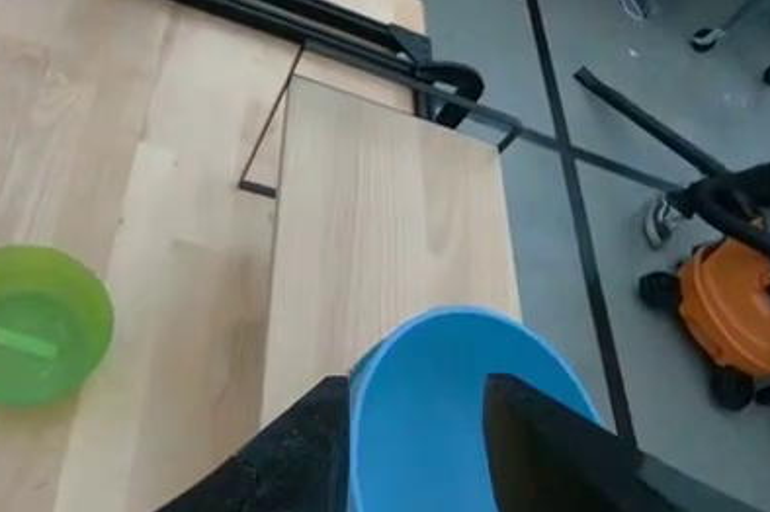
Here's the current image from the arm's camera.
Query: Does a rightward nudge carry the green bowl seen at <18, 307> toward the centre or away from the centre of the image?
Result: Toward the centre.
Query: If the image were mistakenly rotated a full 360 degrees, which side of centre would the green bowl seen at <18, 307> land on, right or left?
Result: Left.
